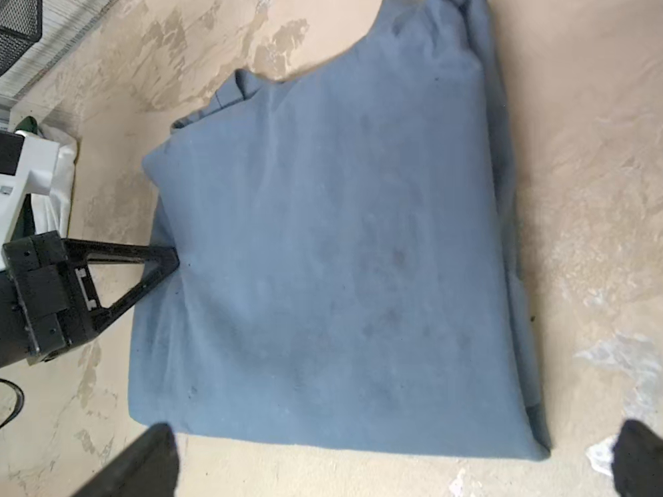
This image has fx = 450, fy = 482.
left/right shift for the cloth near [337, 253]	Left 0.03 metres.
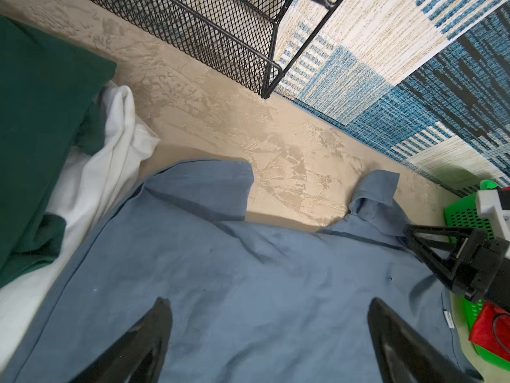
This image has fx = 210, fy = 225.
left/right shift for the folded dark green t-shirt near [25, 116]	Left 0.18 metres.
